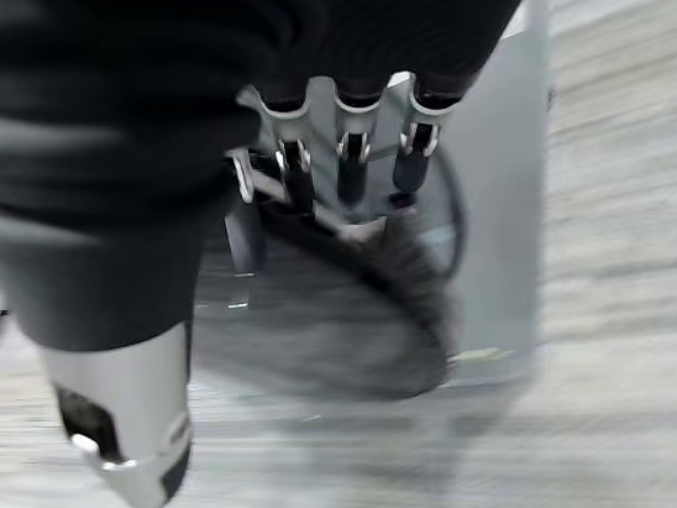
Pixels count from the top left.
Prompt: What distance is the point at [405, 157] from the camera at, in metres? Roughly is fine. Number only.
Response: 0.17

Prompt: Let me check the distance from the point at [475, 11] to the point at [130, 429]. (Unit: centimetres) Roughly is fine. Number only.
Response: 9

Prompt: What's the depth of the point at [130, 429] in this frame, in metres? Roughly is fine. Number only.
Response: 0.07

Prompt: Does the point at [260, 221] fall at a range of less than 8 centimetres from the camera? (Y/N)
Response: N

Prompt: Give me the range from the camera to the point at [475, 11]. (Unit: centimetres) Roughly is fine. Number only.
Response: 7

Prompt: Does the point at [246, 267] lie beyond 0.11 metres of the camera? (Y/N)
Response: Y

